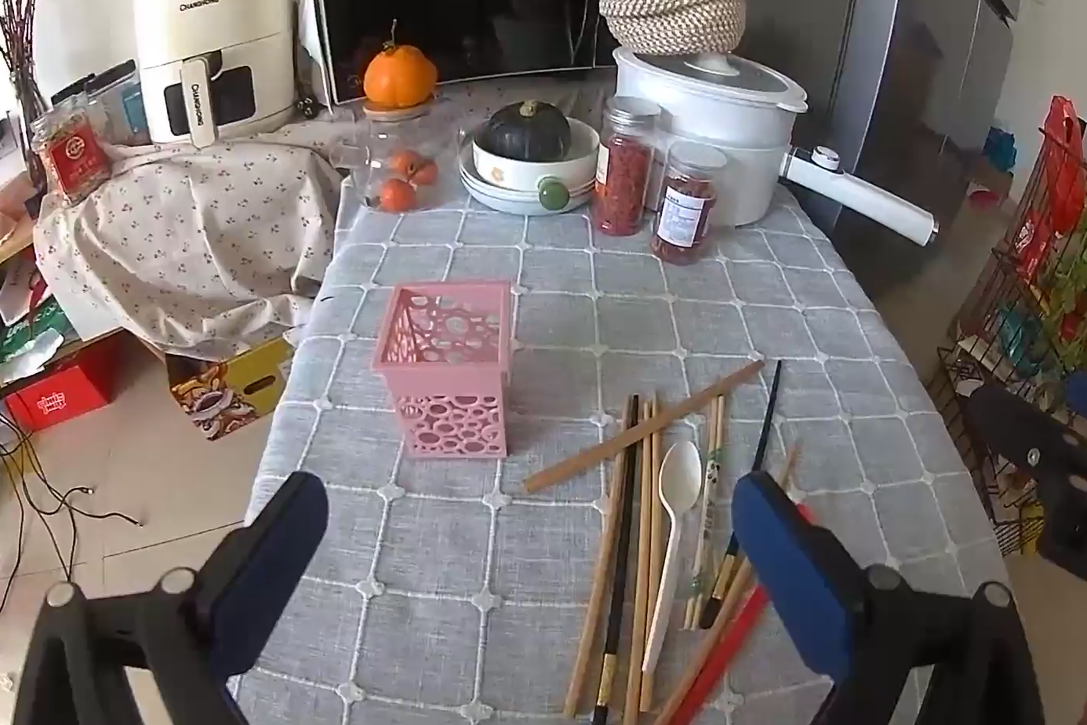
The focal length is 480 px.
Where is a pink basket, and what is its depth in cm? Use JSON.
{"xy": [463, 397], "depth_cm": 28.4}
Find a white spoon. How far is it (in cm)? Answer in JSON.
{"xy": [681, 464], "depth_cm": 31.9}
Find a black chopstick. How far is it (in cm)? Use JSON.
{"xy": [634, 404], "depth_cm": 36.2}
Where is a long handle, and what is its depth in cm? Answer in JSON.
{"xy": [860, 195], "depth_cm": 43.9}
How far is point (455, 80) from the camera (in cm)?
57.7
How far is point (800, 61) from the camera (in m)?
0.544
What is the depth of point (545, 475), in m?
0.309
